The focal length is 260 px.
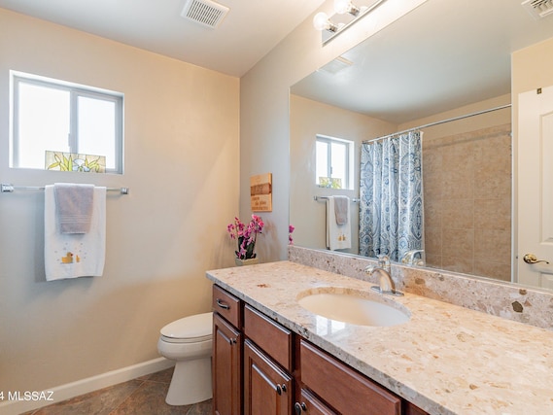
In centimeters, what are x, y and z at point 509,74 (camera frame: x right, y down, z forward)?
(78, -45, 87)

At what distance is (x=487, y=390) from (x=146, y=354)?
2207mm

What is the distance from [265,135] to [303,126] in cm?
43

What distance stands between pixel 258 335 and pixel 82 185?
155 cm

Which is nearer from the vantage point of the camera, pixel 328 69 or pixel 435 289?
pixel 435 289

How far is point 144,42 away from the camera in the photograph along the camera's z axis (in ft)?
6.34

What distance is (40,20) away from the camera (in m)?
1.70

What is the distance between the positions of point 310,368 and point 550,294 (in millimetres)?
737

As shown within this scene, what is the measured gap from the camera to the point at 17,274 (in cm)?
165

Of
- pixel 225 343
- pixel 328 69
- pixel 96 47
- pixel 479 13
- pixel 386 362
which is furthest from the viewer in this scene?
pixel 96 47

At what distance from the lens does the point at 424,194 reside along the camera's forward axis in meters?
1.12

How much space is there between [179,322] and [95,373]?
0.69 meters

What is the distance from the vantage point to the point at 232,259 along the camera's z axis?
7.94 ft

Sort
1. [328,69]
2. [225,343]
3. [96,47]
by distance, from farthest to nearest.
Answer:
[96,47]
[328,69]
[225,343]

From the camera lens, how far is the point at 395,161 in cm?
125

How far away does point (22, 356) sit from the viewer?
164 cm

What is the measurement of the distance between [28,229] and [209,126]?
144cm

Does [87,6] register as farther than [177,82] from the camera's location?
No

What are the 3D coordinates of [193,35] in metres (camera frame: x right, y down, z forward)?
(-0.58, -1.20, 1.84)

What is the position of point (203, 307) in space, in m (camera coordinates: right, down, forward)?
(-0.63, 0.86, 2.27)

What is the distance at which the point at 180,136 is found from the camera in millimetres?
2166

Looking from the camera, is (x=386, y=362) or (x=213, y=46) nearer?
(x=386, y=362)

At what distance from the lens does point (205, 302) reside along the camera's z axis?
228 cm
